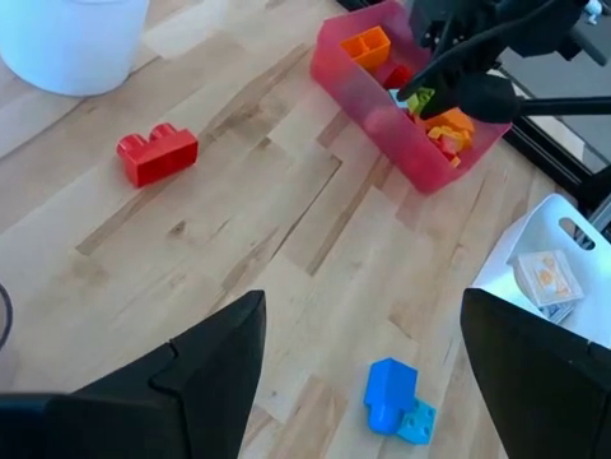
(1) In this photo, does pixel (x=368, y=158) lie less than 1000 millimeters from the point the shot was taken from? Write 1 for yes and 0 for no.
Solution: 1
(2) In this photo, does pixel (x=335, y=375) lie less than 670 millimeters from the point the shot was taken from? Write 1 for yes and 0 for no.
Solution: 1
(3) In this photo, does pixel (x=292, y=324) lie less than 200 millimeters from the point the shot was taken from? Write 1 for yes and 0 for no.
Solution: 0
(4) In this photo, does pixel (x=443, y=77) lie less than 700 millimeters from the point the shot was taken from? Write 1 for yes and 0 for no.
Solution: 1
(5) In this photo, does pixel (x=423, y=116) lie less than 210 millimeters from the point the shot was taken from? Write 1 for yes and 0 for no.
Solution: 0
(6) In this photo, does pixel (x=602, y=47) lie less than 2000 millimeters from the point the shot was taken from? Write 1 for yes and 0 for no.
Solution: 1
